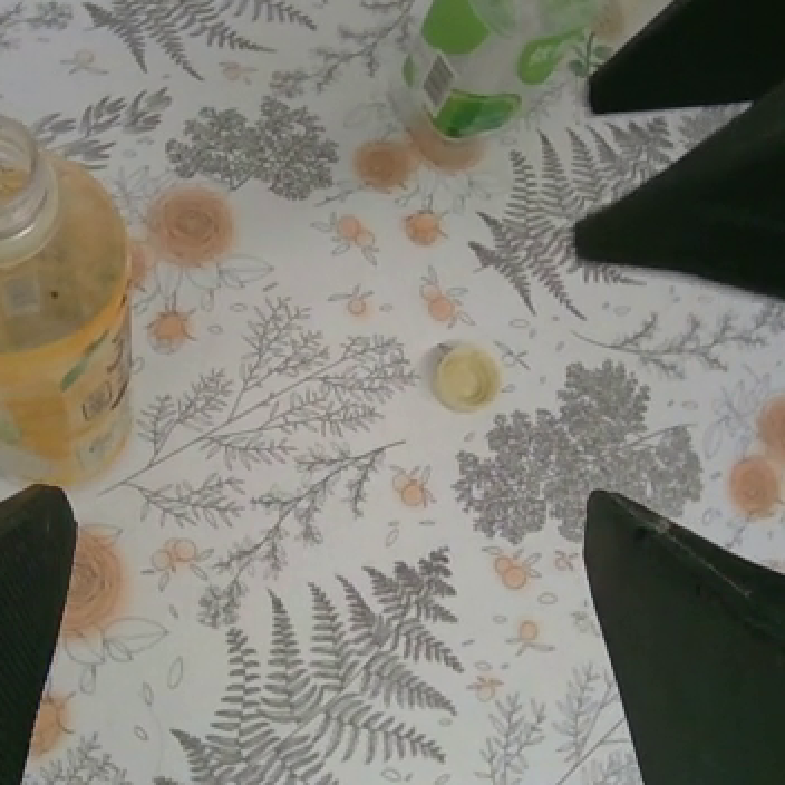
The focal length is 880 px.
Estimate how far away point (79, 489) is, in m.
0.37
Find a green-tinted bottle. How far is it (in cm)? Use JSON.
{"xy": [496, 27], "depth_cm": 37.1}
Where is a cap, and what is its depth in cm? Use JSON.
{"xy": [460, 378], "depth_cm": 42.2}
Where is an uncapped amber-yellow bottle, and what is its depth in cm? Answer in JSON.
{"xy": [12, 295], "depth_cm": 20.4}
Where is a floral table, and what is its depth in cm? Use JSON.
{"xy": [279, 594], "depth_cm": 37.5}
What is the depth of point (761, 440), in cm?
44.9
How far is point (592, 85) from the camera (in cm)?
28.8
